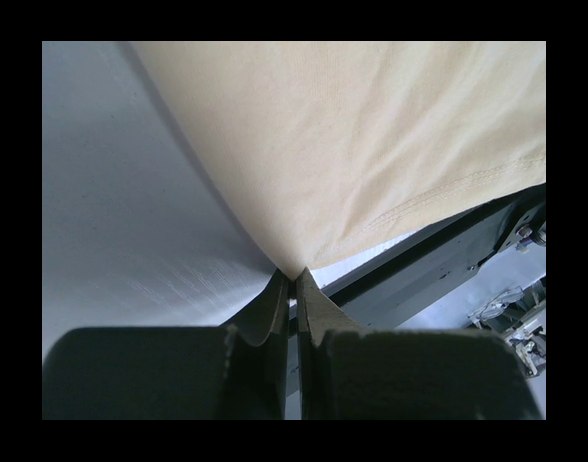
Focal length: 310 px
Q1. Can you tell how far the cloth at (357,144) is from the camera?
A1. around 4.3 in

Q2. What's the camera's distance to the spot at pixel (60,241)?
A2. around 3.1 in

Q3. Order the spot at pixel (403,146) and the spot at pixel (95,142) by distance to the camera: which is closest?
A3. the spot at pixel (95,142)

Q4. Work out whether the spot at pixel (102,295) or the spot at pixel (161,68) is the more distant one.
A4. the spot at pixel (102,295)

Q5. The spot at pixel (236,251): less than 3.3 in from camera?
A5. nope

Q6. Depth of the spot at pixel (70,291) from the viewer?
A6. around 3.6 in

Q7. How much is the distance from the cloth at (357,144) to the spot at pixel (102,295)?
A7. around 3.9 in

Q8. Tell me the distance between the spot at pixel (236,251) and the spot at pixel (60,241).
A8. around 2.2 in

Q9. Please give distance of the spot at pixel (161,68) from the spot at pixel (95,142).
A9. around 0.8 in

